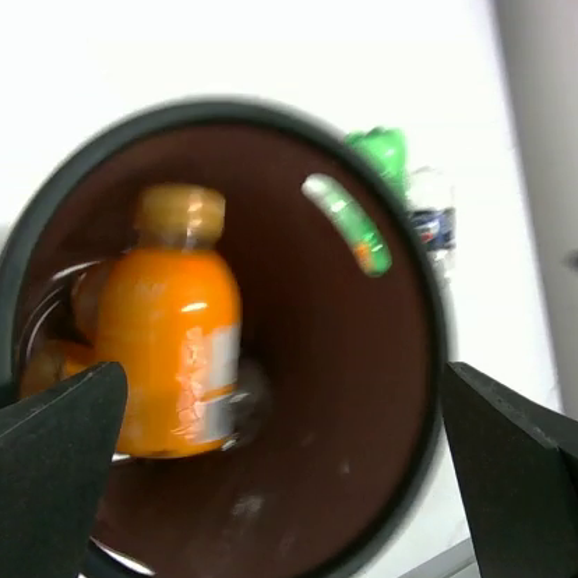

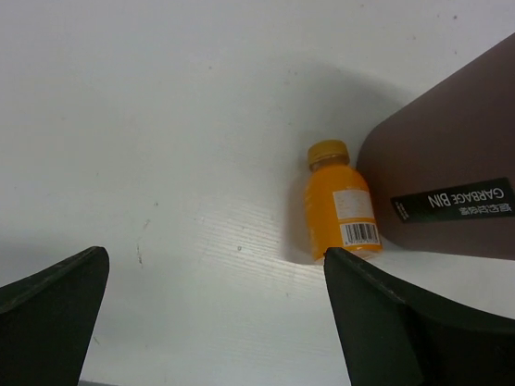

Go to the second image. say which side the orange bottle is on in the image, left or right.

right

